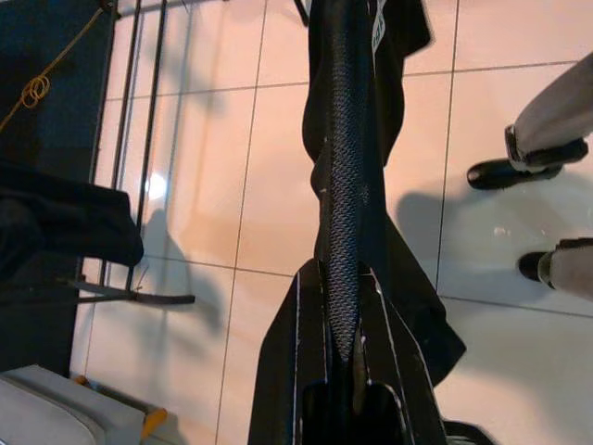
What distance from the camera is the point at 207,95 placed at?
3.762 feet

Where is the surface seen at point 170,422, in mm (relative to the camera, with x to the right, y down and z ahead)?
(-375, 583, 1083)

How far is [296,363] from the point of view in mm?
68

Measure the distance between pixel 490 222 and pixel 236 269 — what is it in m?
0.660

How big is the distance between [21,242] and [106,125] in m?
0.685

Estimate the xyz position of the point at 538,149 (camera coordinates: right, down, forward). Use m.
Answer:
(0.364, -0.109, 0.564)

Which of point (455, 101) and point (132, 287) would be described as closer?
point (455, 101)

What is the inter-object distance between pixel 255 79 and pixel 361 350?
3.693 ft

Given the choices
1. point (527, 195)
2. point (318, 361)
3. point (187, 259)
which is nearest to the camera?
point (318, 361)

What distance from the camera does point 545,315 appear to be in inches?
29.80

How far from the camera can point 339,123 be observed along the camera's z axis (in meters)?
0.101

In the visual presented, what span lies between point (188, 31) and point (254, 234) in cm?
69.4

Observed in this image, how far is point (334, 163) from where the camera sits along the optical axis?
96mm

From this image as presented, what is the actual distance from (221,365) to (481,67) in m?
1.008

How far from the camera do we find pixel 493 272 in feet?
2.644

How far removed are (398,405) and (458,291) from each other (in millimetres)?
846

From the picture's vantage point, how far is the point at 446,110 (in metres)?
0.881

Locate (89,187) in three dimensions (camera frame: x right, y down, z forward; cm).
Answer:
(-52.0, -8.4, 92.6)

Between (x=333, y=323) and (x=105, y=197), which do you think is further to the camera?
(x=105, y=197)

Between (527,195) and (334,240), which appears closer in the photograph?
(334,240)

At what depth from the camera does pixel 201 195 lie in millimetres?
1137

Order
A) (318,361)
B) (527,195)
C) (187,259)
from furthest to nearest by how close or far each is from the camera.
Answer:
1. (187,259)
2. (527,195)
3. (318,361)

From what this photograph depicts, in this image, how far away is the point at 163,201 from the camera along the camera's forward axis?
3.884 feet
